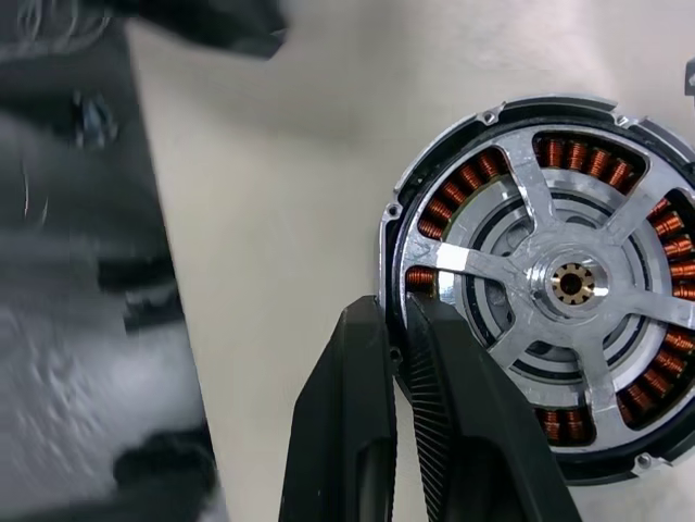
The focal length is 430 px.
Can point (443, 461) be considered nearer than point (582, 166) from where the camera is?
Yes

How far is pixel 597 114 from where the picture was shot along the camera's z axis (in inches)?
4.08

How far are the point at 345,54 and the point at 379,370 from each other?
11.2cm

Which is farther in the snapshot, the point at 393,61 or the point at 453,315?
the point at 393,61

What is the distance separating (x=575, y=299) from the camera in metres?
0.095

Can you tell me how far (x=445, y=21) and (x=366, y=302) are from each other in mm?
114

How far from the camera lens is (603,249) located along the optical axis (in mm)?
96

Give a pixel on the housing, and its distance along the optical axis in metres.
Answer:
(494, 114), 0.105 metres

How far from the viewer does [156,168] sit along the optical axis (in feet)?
0.427

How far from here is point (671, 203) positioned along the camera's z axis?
10.1 centimetres

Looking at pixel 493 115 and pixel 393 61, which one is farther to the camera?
pixel 393 61

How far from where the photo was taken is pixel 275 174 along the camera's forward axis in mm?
133

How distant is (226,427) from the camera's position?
0.398ft

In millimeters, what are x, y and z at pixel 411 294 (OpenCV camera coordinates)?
(15, 7, 96)

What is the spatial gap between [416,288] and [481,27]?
0.103m

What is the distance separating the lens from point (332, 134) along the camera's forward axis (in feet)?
0.445

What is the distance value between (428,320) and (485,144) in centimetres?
4.9

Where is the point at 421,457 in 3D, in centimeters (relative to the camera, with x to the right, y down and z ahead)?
(1.4, 3.5, 7.7)
